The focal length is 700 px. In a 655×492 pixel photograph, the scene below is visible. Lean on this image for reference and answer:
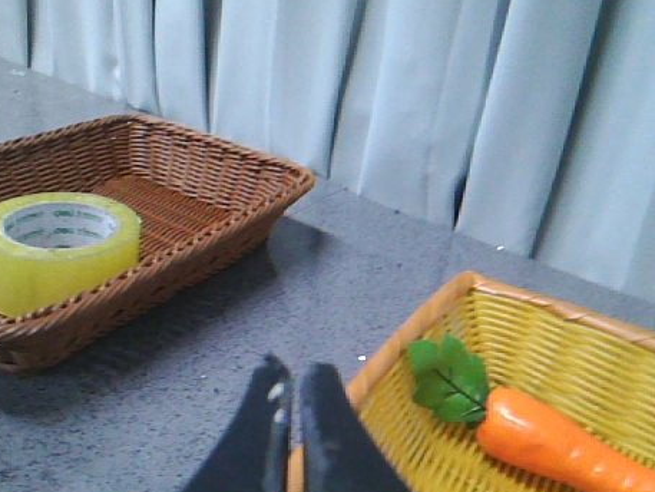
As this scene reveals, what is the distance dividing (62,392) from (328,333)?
0.191 meters

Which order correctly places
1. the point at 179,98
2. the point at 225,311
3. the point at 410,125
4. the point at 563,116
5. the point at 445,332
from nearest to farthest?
1. the point at 445,332
2. the point at 225,311
3. the point at 563,116
4. the point at 410,125
5. the point at 179,98

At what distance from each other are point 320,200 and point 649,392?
1.253 ft

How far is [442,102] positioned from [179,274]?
30.5 cm

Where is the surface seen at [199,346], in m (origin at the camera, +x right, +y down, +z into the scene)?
(-0.089, 0.069, 0.485)

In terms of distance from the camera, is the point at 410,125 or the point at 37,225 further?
the point at 410,125

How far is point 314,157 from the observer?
0.789 meters

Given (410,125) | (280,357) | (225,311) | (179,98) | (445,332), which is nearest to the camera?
(445,332)

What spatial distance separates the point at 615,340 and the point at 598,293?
19.7cm

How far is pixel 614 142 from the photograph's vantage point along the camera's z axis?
2.053 feet

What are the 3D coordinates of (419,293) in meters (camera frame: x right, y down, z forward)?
(0.077, 0.040, 0.596)

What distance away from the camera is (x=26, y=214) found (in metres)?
0.498

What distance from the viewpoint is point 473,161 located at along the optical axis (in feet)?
2.214

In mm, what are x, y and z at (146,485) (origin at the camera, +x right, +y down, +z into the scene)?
(-96, 127, 374)

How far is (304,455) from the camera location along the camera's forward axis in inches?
3.56

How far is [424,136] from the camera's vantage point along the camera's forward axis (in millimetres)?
679

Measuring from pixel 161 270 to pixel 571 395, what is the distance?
0.275m

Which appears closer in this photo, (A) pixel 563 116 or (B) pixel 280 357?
(B) pixel 280 357

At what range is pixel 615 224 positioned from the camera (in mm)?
641

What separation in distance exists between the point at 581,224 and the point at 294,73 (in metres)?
0.332

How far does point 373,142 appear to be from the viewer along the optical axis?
72.4 centimetres

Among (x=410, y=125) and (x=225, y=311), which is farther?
(x=410, y=125)

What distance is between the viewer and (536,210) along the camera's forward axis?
67.1 centimetres
